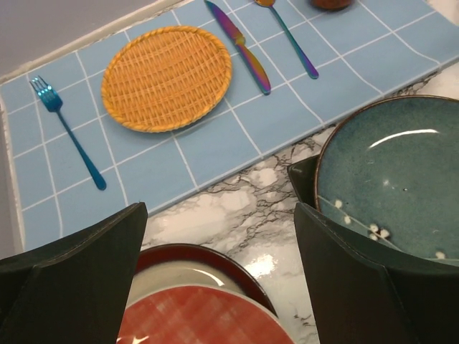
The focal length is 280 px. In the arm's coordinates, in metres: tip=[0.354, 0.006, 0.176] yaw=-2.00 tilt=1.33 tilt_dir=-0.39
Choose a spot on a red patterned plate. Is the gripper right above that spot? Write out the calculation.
Red patterned plate: at (183, 314)
Going straight down, the gripper lands at: (247, 259)
Offset right in the image: about -0.055 m
Offset up in the image: about -0.051 m
Image right, in the arm's axes = (cos(yaw), sin(yaw)) = (cos(-2.00), sin(-2.00)) = (-0.416, -0.909)
Image up, in the arm's axes = (-sin(yaw), cos(yaw)) = (0.909, -0.416)
Move = offset right * image right + offset up * image up = -0.055 * (-0.416, -0.909) + (-0.051) * (0.909, -0.416) = (-0.023, 0.071) m
New position = tip + move = (0.354, 0.006) + (-0.023, 0.071) = (0.331, 0.077) m
Length of the move = sqrt((-0.023)^2 + 0.071^2) = 0.075 m
Lined up (within 0.02 m)? 0.075 >= 0.02, so no
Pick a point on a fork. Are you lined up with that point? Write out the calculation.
Fork: at (46, 93)
Going straight down, the gripper lands at: (247, 259)
Offset right in the image: about -0.277 m
Offset up in the image: about 0.231 m
Image right, in the arm's axes = (cos(yaw), sin(yaw)) = (cos(-2.00), sin(-2.00)) = (-0.416, -0.909)
Image up, in the arm's axes = (-sin(yaw), cos(yaw)) = (0.909, -0.416)
Move = offset right * image right + offset up * image up = -0.277 * (-0.416, -0.909) + 0.231 * (0.909, -0.416) = (0.325, 0.156) m
New position = tip + move = (0.354, 0.006) + (0.325, 0.156) = (0.679, 0.162) m
Length of the move = sqrt(0.325^2 + 0.156^2) = 0.361 m
Lined up (within 0.02 m)? 0.361 >= 0.02, so no
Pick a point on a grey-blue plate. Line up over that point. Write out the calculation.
Grey-blue plate: at (386, 180)
Going straight down, the gripper lands at: (247, 259)
Offset right in the image: about 0.143 m
Offset up in the image: about 0.068 m
Image right, in the arm's axes = (cos(yaw), sin(yaw)) = (cos(-2.00), sin(-2.00)) = (-0.416, -0.909)
Image up, in the arm's axes = (-sin(yaw), cos(yaw)) = (0.909, -0.416)
Move = offset right * image right + offset up * image up = 0.143 * (-0.416, -0.909) + 0.068 * (0.909, -0.416) = (0.002, -0.158) m
New position = tip + move = (0.354, 0.006) + (0.002, -0.158) = (0.356, -0.152) m
Length of the move = sqrt(0.002^2 + (-0.158)^2) = 0.158 m
Lined up before moving (within 0.02 m)? 0.158 >= 0.02, so no
